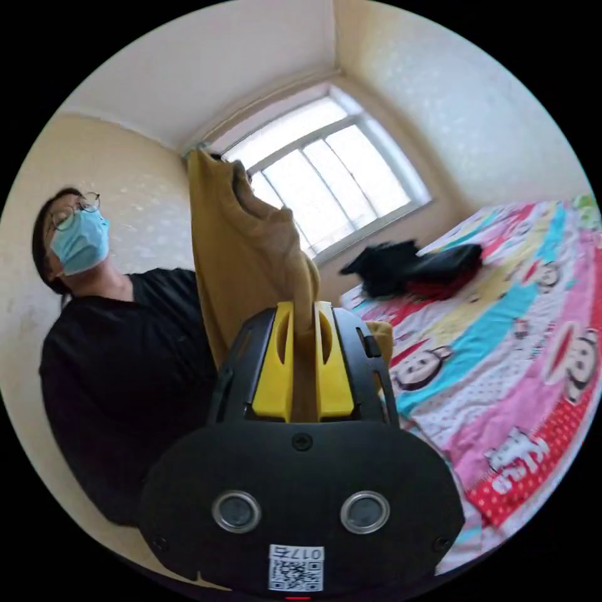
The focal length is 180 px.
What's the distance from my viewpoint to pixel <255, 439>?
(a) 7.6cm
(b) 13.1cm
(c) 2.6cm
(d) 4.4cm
(d)
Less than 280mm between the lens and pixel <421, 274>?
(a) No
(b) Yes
(a)
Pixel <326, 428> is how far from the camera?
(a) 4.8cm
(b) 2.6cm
(a)
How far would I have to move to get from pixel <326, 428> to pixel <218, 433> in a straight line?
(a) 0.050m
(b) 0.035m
(b)
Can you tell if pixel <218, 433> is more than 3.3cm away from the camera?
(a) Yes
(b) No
(a)
